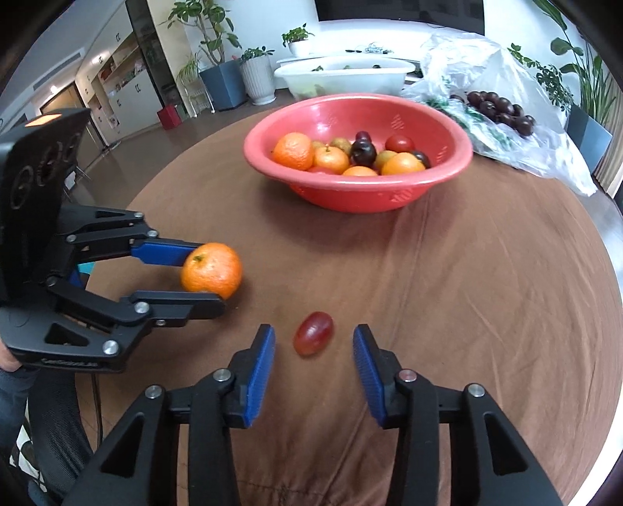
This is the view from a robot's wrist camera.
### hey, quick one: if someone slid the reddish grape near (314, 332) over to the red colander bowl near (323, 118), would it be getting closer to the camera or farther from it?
farther

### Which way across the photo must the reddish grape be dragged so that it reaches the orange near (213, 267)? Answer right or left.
left

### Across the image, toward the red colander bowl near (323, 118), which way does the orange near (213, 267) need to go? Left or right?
right

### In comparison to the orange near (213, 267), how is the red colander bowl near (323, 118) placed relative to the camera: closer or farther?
farther

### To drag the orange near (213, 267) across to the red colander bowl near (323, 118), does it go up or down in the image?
up

